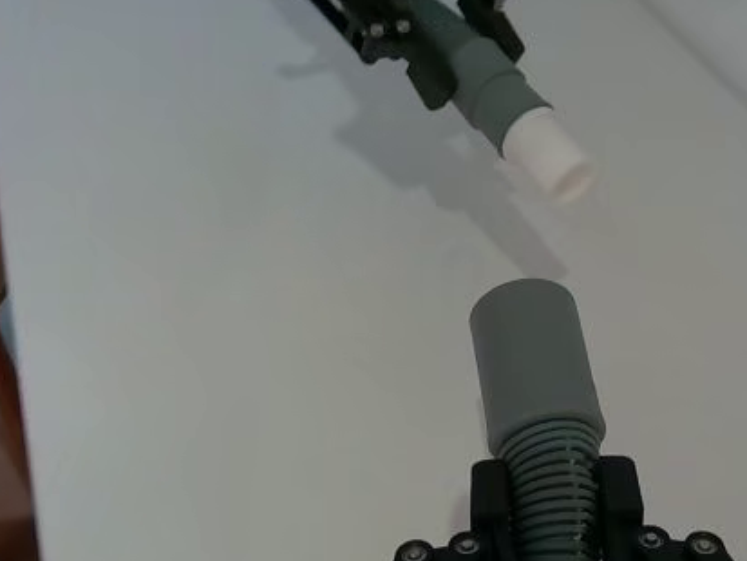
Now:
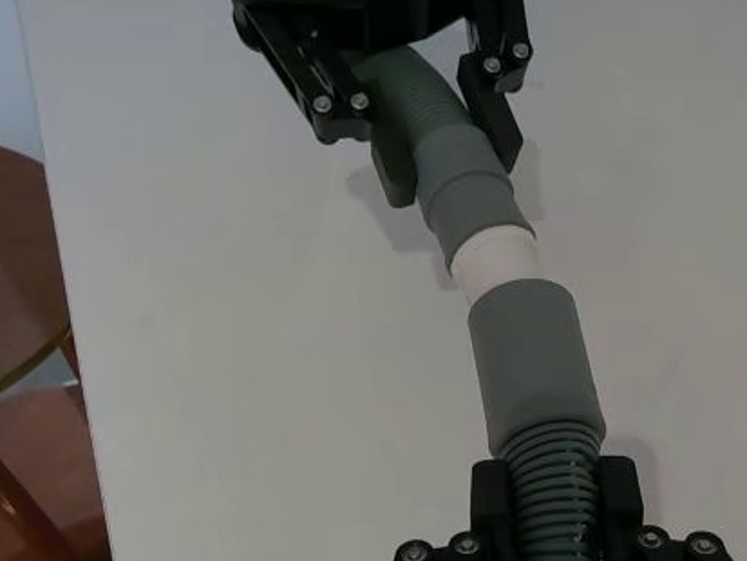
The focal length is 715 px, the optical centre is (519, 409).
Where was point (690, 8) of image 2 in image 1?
[627, 50]
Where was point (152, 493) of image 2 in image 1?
[80, 443]
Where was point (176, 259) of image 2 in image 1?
[120, 228]
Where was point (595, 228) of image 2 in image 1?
[530, 233]
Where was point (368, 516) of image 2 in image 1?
[297, 475]
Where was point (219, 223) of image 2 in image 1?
[166, 198]
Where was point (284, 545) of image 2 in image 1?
[212, 498]
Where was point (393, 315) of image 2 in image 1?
[333, 295]
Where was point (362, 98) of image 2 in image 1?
moved
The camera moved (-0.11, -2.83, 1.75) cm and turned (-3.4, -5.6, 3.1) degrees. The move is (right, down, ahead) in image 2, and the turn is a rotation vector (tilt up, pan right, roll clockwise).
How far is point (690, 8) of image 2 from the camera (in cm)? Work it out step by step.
Match in image 1: (627, 50)
Lens distortion: small
With the camera's turn undone = (627, 50) rotated by (3.4, 5.6, -3.1) degrees = (683, -20)
Disparity in y = -20 - 8 = -28 px
Pixels from centre = -20 - 409 = -429 px
Depth = (focal length * move down - pixels from centre * move ahead) / disparity = (715 * (-2.83) - (-429) * 1.75) / (-28) = (-2023.45 - (-750.75)) / (-28) = -1272.7 / (-28) = 45.5 cm
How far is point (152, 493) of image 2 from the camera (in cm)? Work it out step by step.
Match in image 1: (80, 443)
Lens distortion: small
With the camera's turn undone = (80, 443) rotated by (3.4, 5.6, -3.1) degrees = (173, 420)
Disparity in y = 420 - 493 = -73 px
Pixels from centre = 420 - 409 = 11 px
Depth = (focal length * move down - pixels from centre * move ahead) / disparity = (715 * (-2.83) - 11 * 1.75) / (-73) = (-2023.45 - 19.25) / (-73) = -2042.7 / (-73) = 28.0 cm
